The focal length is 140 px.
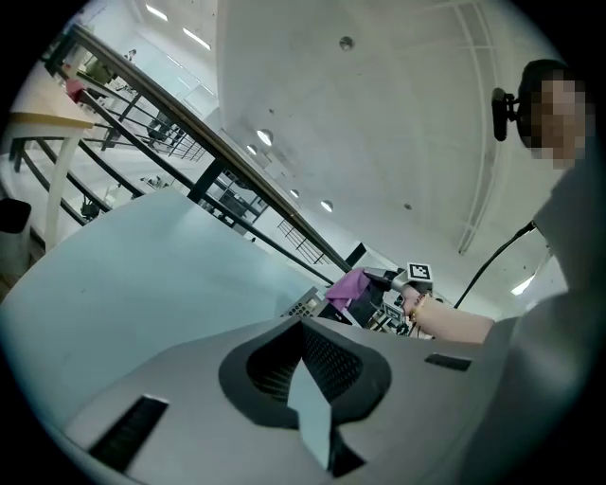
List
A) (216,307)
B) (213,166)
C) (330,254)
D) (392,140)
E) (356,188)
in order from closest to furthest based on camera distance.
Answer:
(216,307) → (213,166) → (330,254) → (392,140) → (356,188)

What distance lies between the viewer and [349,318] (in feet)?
2.73

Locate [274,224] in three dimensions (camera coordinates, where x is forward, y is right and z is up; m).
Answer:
(7.129, -1.438, 0.867)

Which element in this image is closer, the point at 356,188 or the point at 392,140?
the point at 392,140

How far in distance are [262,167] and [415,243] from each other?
6.29 m

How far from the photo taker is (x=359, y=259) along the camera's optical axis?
5.14m

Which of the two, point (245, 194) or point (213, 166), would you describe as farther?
point (245, 194)

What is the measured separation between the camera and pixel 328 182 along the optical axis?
179.71 inches

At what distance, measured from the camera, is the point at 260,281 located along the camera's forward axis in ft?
1.39

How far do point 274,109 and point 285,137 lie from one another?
95.6 cm

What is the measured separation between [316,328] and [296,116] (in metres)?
4.32

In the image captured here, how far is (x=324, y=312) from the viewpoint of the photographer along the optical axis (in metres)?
0.35

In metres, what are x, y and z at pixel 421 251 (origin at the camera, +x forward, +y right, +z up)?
(3.300, 3.301, -0.287)

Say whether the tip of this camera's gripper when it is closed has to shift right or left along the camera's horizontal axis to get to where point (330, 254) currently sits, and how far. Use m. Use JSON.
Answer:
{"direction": "right", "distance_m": 0.214}

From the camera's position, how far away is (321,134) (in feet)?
10.23

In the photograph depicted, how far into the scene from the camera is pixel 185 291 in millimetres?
186

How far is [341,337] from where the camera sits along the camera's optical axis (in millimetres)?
72

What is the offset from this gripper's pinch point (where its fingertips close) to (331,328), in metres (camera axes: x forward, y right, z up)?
(-0.025, 0.011, -0.004)

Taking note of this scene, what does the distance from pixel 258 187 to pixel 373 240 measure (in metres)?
4.66

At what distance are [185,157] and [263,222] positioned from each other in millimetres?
4444

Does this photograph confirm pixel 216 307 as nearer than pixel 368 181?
Yes

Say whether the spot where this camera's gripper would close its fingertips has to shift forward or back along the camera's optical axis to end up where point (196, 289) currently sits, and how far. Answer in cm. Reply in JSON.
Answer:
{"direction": "forward", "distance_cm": 9.9}

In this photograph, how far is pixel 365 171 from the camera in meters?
3.30

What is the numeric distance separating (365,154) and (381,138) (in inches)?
22.59

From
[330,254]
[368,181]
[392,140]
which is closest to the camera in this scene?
[330,254]

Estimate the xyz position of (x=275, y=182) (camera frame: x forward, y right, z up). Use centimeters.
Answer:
(626.5, -126.5, 271.1)

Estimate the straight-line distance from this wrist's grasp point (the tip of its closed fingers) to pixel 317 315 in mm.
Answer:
270
